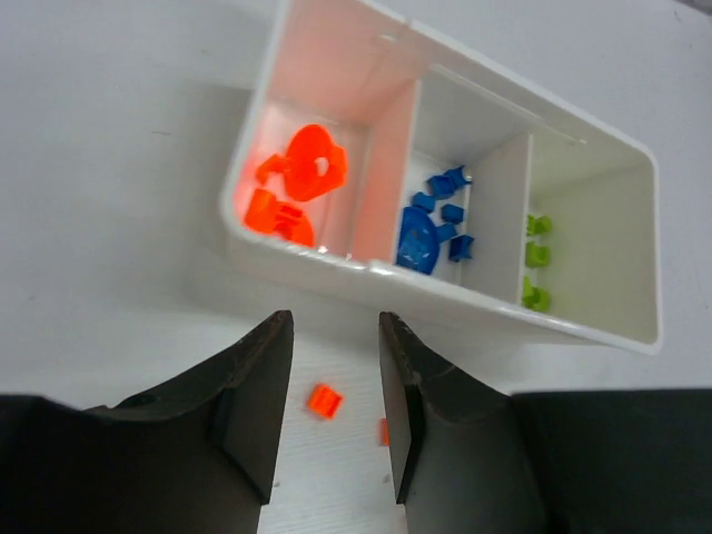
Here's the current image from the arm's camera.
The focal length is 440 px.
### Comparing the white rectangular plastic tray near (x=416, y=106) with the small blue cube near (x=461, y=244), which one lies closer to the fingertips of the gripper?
the white rectangular plastic tray

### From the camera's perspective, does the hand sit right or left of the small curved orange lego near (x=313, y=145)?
right

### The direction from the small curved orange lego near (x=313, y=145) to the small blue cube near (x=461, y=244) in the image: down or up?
down

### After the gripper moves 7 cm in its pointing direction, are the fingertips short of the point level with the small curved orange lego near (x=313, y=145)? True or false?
true

